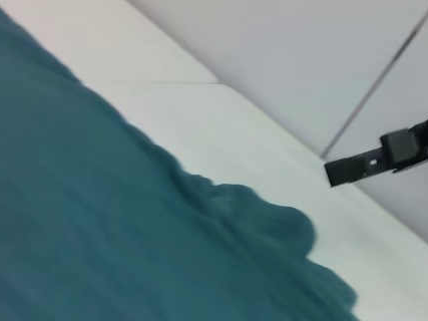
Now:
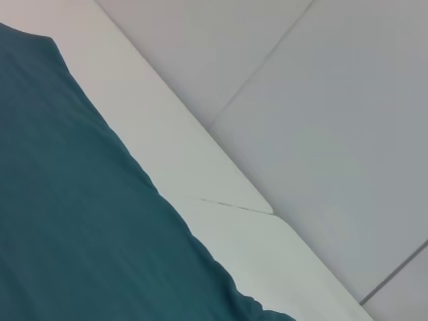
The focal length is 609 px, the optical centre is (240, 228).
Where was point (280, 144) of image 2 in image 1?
[210, 4]
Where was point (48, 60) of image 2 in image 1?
out of view
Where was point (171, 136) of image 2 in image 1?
[90, 17]
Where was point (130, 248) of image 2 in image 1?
[58, 149]
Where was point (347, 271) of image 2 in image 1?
[303, 126]
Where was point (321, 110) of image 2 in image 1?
out of view
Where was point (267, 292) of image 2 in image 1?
[218, 165]
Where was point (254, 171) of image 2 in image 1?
[189, 38]
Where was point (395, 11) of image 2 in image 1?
out of view
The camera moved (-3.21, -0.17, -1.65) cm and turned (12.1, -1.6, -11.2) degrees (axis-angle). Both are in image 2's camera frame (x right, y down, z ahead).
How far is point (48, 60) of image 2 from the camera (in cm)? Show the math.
In image 1: out of view, so can't triangulate
Depth by eye ~ 67.1 cm
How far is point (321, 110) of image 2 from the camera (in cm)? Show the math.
In image 1: out of view, so can't triangulate
Depth by eye ~ 86.4 cm
